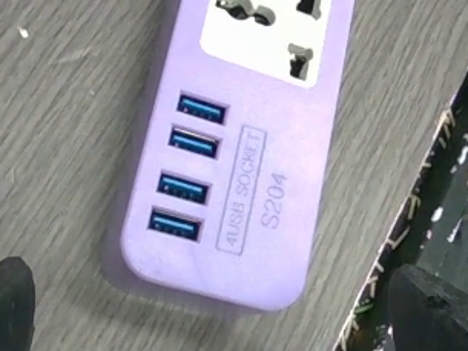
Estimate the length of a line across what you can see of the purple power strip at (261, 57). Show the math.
True span ≈ 4.8 cm
Edges: (169, 41), (341, 72)
Span in pixels = √((341 − 169)² + (72 − 41)²) = 175 px
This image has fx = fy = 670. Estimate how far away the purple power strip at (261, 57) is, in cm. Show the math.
Distance = focal length × true span ÷ span in pixels = 670 × 4.8 ÷ 175 = 18.4 cm
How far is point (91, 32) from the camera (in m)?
0.20
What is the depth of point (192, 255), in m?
0.16
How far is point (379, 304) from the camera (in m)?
0.21
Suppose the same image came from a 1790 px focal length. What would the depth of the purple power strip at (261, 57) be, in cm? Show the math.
Distance = focal length × true span ÷ span in pixels = 1790 × 4.8 ÷ 175 = 49.1 cm
